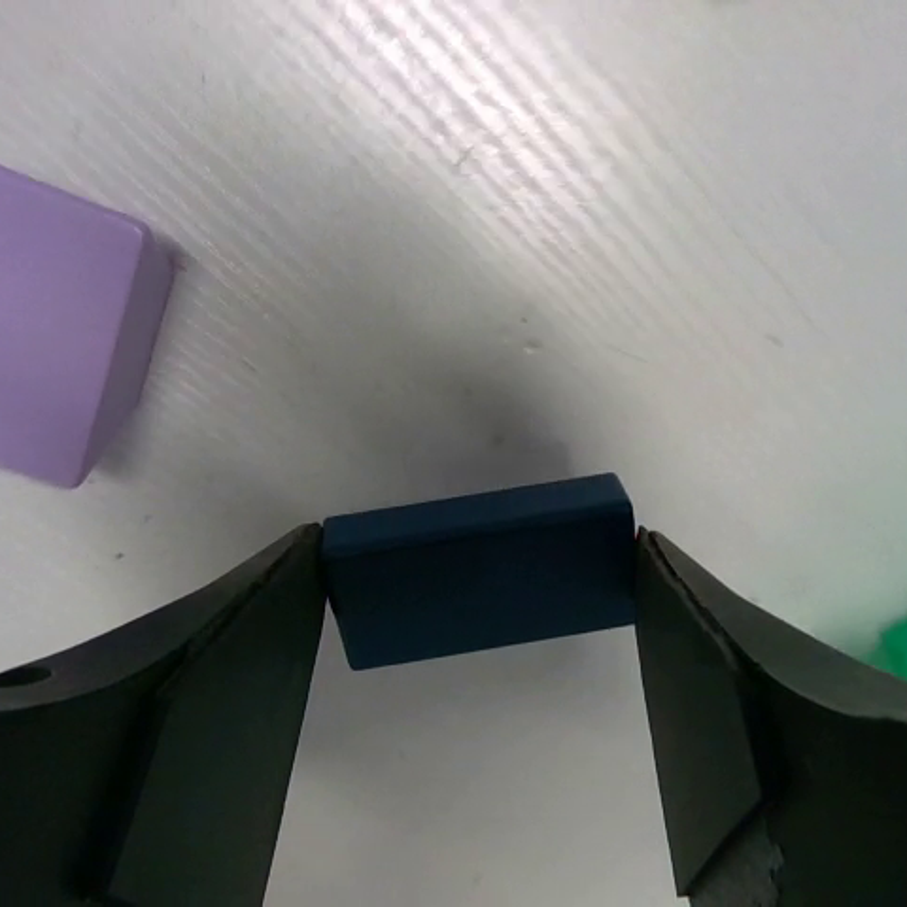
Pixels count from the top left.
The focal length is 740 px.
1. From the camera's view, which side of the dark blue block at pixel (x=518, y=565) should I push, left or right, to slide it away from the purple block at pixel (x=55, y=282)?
left
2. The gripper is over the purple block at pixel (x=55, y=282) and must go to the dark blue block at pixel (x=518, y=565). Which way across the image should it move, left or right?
right
